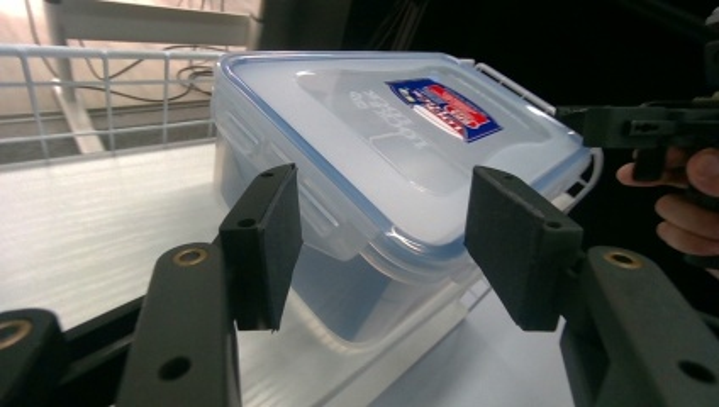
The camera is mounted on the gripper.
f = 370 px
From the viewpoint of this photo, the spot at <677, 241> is 25 cm away.
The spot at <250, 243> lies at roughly 8 cm from the camera.
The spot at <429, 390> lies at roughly 37 cm from the camera.
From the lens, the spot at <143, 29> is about 138 cm away.
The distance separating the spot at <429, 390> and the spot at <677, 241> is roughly 25 cm.
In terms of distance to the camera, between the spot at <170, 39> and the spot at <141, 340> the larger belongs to the spot at <170, 39>.
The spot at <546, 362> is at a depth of 45 cm.
